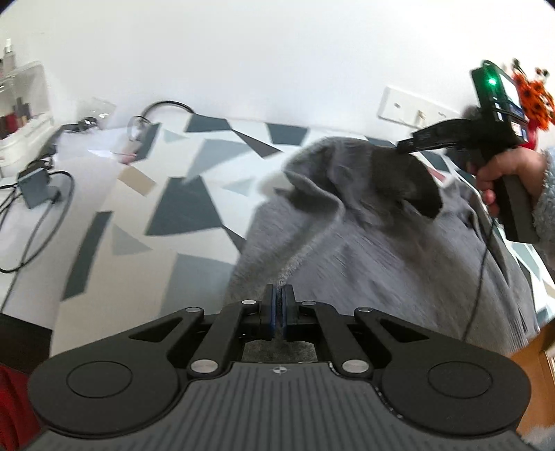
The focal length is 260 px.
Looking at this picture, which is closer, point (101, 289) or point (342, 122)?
point (101, 289)

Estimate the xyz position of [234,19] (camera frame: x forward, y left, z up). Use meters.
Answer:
(0.411, 0.096, 0.447)

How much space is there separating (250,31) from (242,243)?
1.514 ft

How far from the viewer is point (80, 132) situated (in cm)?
46.1

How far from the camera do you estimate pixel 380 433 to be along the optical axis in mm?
36

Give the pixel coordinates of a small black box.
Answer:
(35, 187)

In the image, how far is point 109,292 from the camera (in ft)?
0.763

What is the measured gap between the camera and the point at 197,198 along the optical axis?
1.220ft

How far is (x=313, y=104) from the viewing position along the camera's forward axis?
0.578m

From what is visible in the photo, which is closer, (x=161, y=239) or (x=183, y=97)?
(x=161, y=239)

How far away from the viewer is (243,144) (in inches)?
19.57

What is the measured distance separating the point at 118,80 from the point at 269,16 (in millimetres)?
381

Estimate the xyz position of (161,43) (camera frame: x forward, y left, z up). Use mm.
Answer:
(419, 262, 412)

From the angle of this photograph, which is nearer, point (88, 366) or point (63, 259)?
point (88, 366)

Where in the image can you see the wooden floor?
(534, 368)

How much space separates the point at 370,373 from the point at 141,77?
668mm

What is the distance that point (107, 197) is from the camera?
33.0 centimetres

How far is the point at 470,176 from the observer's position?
2.079 feet

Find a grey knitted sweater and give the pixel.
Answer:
(399, 257)

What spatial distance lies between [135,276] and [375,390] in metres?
0.284
